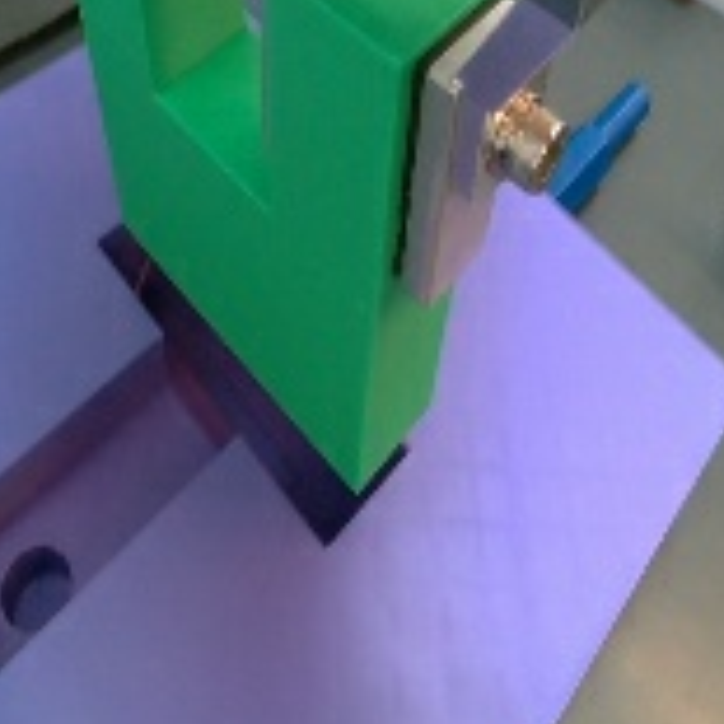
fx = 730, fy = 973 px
What distance is the spot at [305, 100] from the camera at? The depth at the spot at [305, 100] is 13.0 cm.
What distance is the spot at [343, 534] from the camera at? The depth at the spot at [343, 534] is 19.9 cm.
What distance is the spot at [721, 352] from the camera at? The depth at the spot at [721, 352] is 31.9 cm.
What distance is the spot at [376, 464] from the camera at? The depth at the spot at [376, 464] is 18.6 cm.
What distance is the spot at [217, 562] from the camera at? The depth at the spot at [217, 562] is 18.8 cm.
